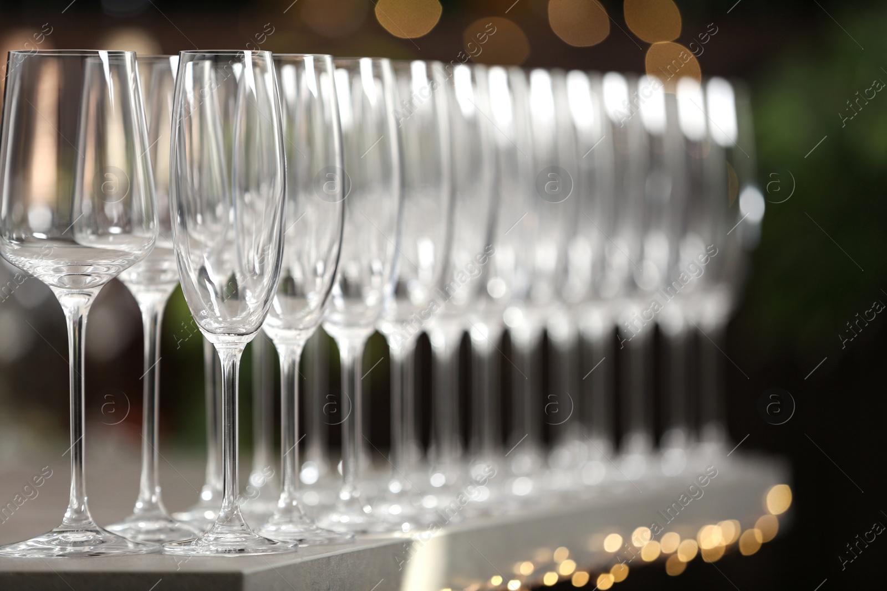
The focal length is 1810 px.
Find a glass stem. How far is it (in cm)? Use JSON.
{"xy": [77, 401], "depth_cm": 89.9}
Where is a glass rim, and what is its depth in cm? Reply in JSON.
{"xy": [222, 52], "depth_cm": 86.6}
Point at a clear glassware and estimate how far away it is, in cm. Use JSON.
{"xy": [227, 239], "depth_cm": 83.8}
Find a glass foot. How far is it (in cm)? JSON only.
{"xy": [229, 544], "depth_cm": 86.3}
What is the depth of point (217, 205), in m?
0.844
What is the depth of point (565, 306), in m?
1.299
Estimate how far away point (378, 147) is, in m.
1.013
